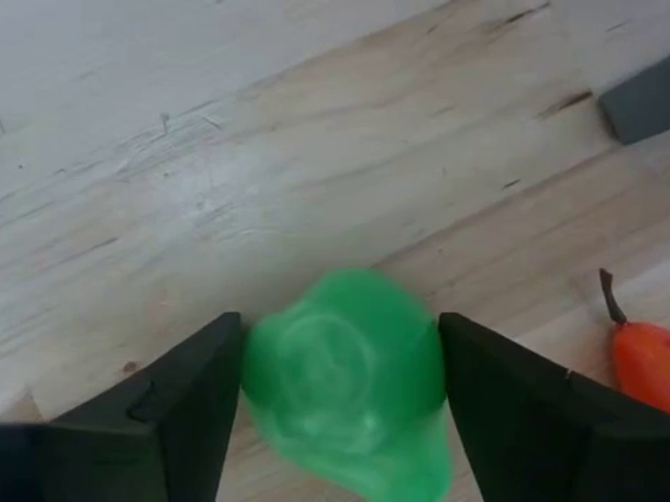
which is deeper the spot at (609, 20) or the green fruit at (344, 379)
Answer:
the spot at (609, 20)
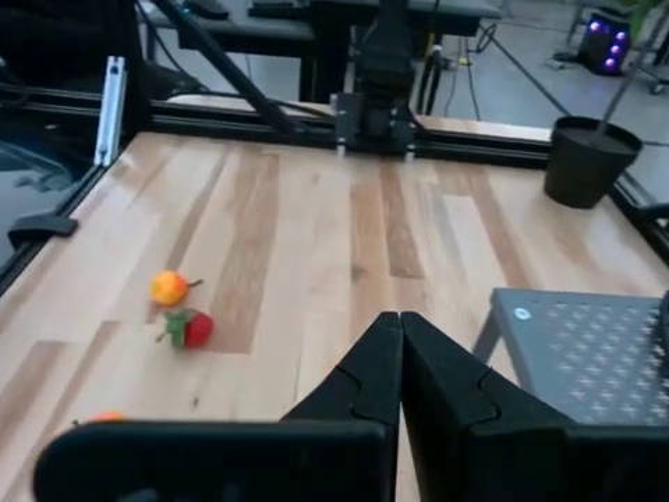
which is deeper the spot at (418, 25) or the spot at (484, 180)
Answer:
the spot at (418, 25)
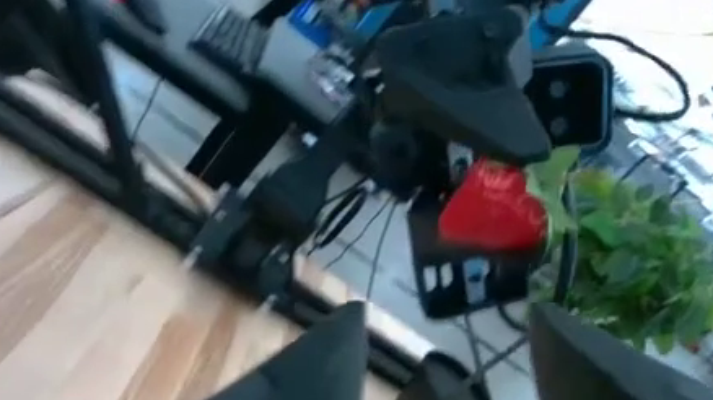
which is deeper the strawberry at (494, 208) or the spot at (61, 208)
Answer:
the spot at (61, 208)
